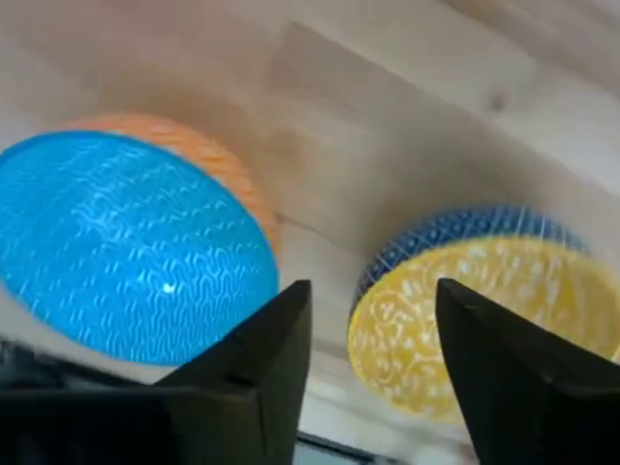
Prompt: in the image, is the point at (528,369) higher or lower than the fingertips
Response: In the image, the point at (528,369) appears lower than the fingertips.

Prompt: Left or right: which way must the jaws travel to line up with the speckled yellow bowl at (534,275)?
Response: I'd say right.

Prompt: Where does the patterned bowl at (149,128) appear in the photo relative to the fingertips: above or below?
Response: In the photo, the patterned bowl at (149,128) is above the fingertips.

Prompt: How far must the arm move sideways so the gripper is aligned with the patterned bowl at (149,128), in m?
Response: 0.078 meters left or so.

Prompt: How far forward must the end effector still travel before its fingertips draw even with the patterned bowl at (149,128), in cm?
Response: That'd be 5.4 centimeters.

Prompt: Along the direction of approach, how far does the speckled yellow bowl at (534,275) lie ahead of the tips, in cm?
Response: Roughly 4.5 centimeters.

